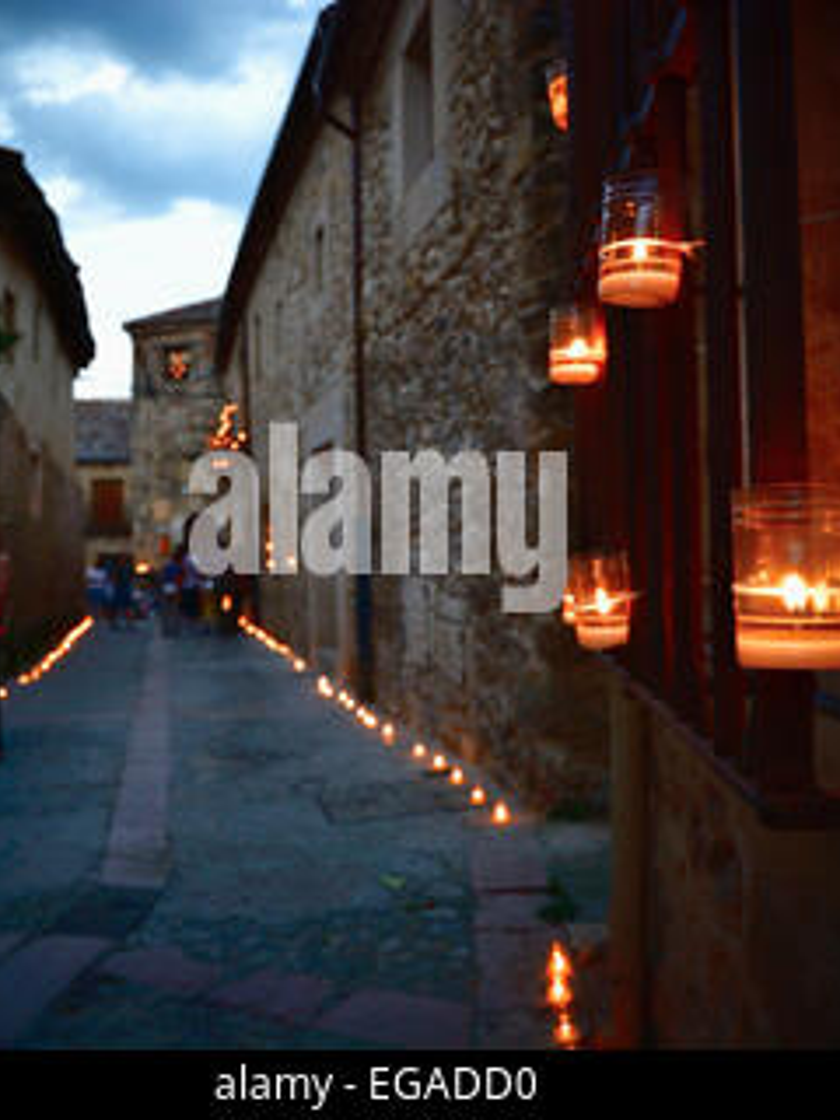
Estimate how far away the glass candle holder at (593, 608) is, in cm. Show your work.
Edges: (597, 554), (597, 650)
Real size ≈ 24.6 cm
Apparent size = 650 - 554 = 96 px
Focal length ≈ 1010 px
Distance = focal length × real size / apparent size = 1010 × 24.6 / 96 = 258.8 cm
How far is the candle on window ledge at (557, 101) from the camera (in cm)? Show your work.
Edges: (558, 60), (558, 130)
Real size ≈ 30.7 cm
Apparent size = 130 - 60 = 70 px
Distance = focal length × real size / apparent size = 1010 × 30.7 / 70 = 443.0 cm
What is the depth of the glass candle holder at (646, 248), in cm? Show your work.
Edges: (646, 171), (646, 309)
Real size ≈ 28.1 cm
Apparent size = 309 - 171 = 138 px
Distance = focal length × real size / apparent size = 1010 × 28.1 / 138 = 205.7 cm
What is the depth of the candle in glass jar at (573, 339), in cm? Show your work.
Edges: (577, 303), (577, 386)
Real size ≈ 24.4 cm
Apparent size = 386 - 303 = 83 px
Distance = focal length × real size / apparent size = 1010 × 24.4 / 83 = 296.9 cm
